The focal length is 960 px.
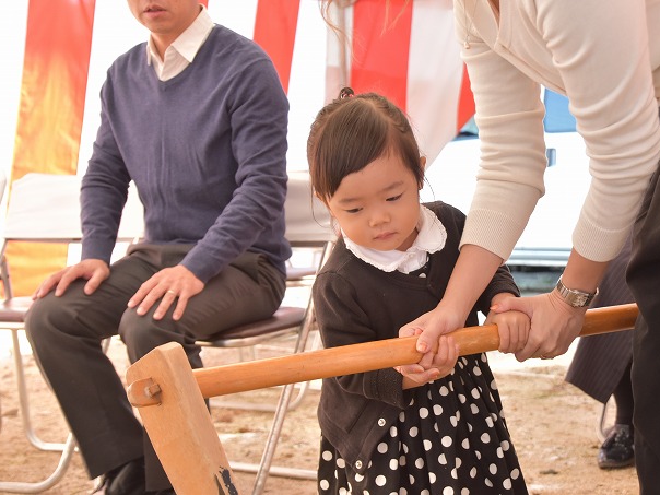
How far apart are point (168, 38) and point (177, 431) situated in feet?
4.99

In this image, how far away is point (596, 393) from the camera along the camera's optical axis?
7.75 feet

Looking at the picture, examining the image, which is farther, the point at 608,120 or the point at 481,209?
the point at 481,209

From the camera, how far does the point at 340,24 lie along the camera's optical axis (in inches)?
123

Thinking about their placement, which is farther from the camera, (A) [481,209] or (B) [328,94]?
(B) [328,94]

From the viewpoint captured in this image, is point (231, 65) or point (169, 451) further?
point (231, 65)

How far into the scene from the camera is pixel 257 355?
12.2 feet

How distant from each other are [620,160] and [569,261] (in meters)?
0.16

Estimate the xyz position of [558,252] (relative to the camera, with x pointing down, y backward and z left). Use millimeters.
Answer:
(29, -5137, -1232)

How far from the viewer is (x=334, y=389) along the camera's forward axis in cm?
145

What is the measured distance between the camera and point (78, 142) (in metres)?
3.64

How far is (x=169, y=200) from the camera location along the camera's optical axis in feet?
7.54

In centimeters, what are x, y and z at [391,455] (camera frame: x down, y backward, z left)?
(29, -135, -9)

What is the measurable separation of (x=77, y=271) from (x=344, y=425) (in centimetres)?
105

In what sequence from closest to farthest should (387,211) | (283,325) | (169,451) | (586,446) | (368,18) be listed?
(169,451)
(387,211)
(283,325)
(586,446)
(368,18)

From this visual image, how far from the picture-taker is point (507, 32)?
1150 mm

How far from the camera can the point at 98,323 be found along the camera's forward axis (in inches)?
85.1

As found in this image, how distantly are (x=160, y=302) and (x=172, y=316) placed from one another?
0.16 ft

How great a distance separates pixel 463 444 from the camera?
1.36 m

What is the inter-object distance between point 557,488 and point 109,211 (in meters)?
1.30

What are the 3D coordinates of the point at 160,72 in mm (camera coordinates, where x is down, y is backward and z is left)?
(-432, -2372, 419)

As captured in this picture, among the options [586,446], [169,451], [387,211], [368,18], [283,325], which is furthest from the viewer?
[368,18]

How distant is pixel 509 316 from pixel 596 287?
0.12 m
